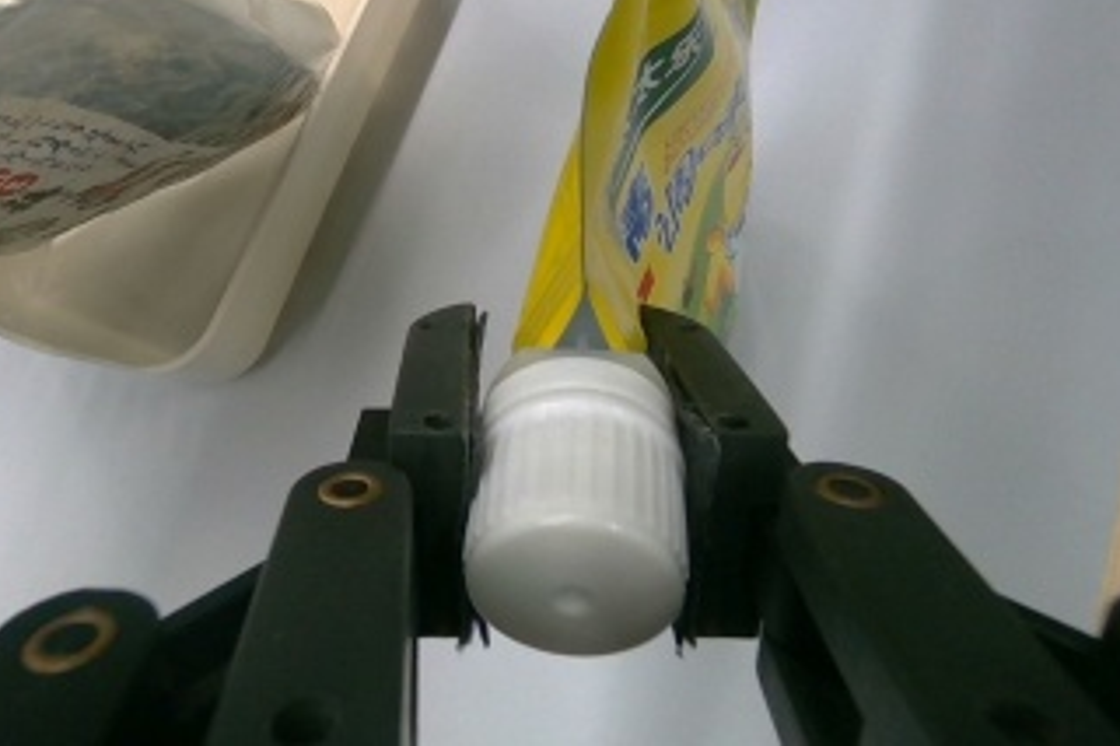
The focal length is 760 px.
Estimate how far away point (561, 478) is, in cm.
7.6
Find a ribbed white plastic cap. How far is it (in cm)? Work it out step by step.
Position in the image: (579, 492)
Edges: (575, 355), (575, 653)
Span in the image = 653 - 355 = 298 px
Physical span ≈ 3.2 cm
Distance from the camera = focal length * physical span / span in the image = 760 * 3.2 / 298 = 8.2 cm
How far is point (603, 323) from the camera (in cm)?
9.4
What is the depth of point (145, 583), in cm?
28.6
